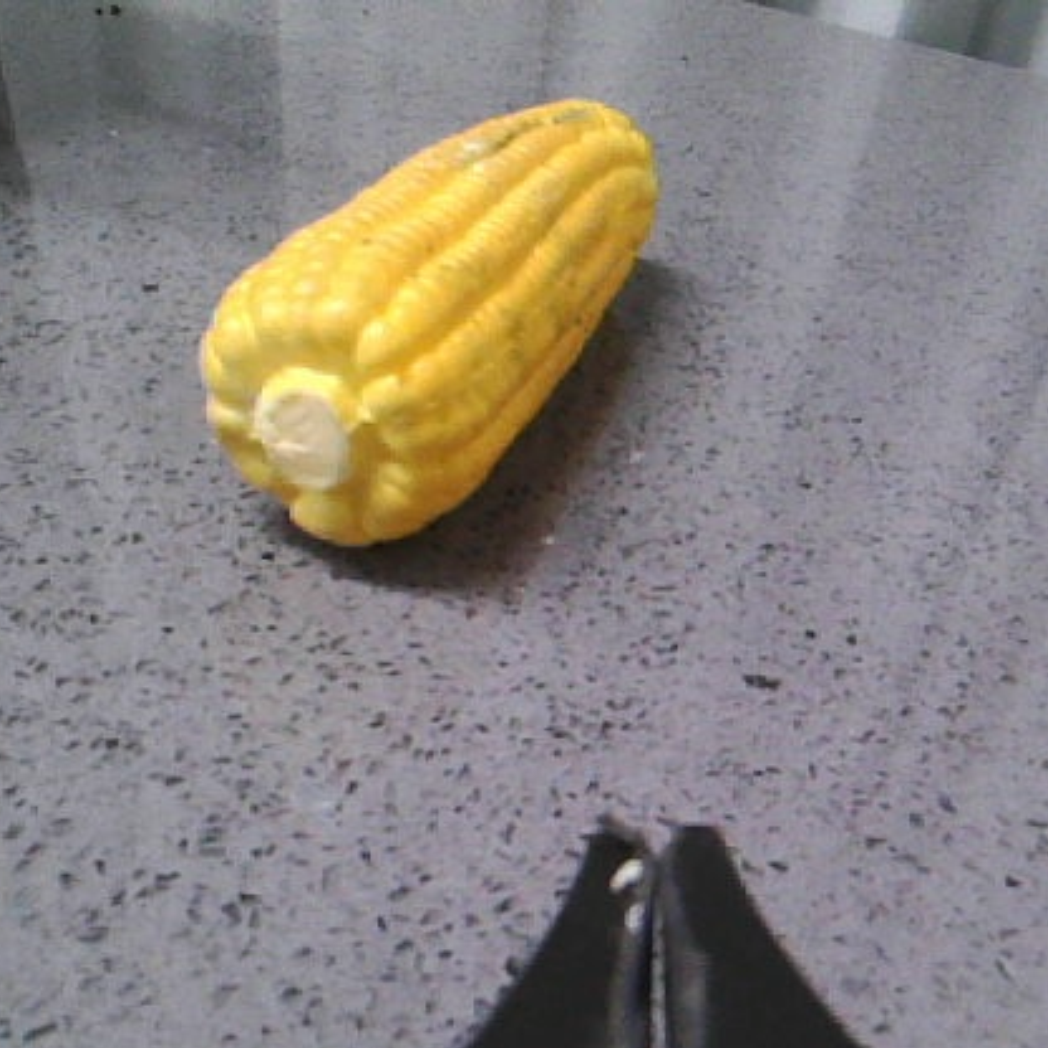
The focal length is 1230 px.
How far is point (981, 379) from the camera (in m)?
0.318
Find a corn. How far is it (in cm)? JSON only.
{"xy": [384, 353], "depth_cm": 18.4}
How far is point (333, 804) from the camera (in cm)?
17.0
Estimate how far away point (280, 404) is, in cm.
18.9
